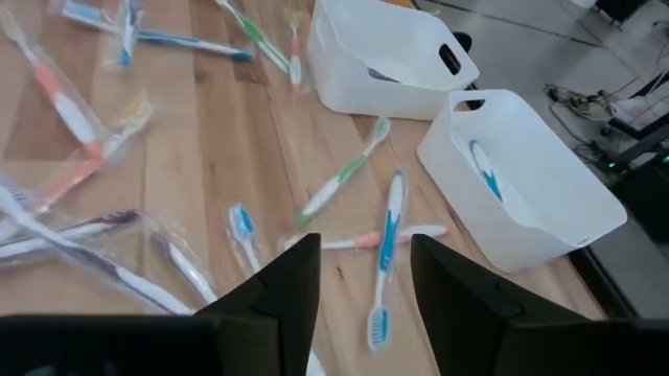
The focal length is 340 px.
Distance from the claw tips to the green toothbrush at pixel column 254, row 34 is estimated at 39.7 cm.
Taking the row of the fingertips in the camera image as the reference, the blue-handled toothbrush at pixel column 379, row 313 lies below it.
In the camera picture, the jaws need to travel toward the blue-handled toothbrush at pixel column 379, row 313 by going down.
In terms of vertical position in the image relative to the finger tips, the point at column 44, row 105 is further up.
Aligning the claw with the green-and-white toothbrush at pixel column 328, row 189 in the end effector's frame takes 1.7 cm left and 5.6 cm down.
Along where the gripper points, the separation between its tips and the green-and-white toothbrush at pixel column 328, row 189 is 20.5 cm.
